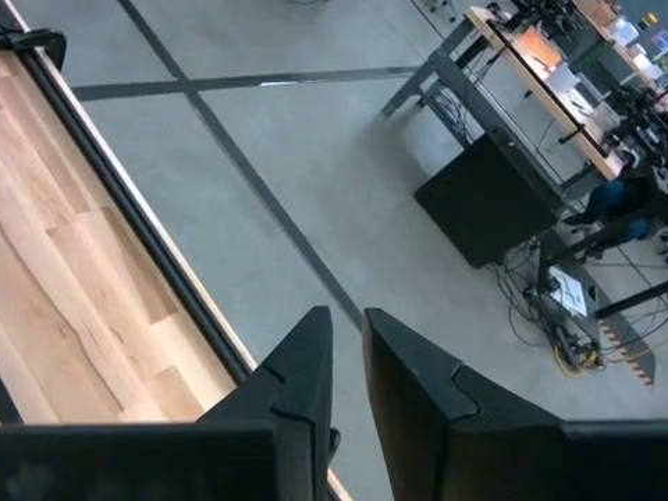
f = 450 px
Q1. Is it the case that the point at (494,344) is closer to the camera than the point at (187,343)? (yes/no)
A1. No

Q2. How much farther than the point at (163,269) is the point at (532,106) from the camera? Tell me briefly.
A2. 2.81 m behind.

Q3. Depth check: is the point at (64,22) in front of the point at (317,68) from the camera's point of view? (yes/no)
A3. Yes

